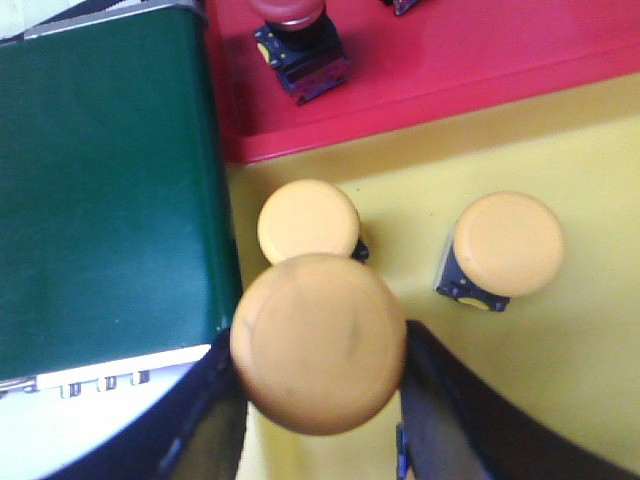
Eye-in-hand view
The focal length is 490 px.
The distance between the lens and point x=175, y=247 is 194 millimeters.
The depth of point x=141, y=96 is 212 millimeters.
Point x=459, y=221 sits 181 millimeters from the camera.
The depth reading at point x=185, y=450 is 68 millimeters.
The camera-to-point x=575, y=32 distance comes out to 272 millimeters.
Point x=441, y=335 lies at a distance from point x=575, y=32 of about 182 millimeters.
